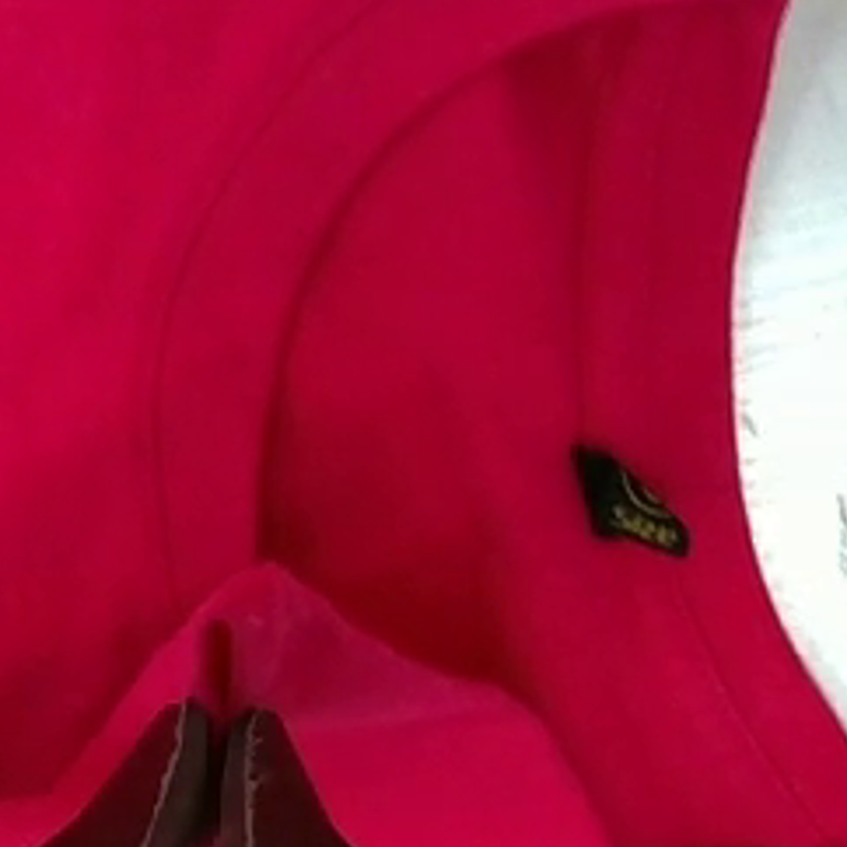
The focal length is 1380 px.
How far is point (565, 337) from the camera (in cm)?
21.2
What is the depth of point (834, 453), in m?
0.214
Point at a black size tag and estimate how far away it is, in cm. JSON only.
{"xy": [621, 509], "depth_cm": 21.4}
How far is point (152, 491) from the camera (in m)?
0.238
